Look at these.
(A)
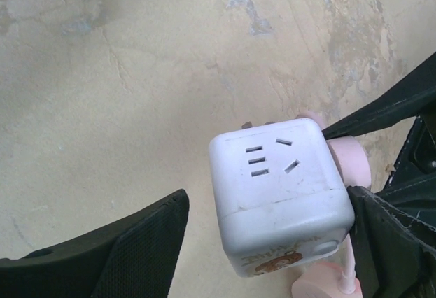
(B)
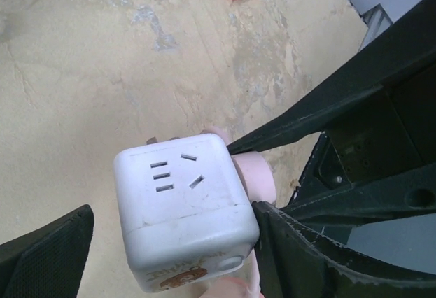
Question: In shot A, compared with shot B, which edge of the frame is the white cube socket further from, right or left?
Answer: left

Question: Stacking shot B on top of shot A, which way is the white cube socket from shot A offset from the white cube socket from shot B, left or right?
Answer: right

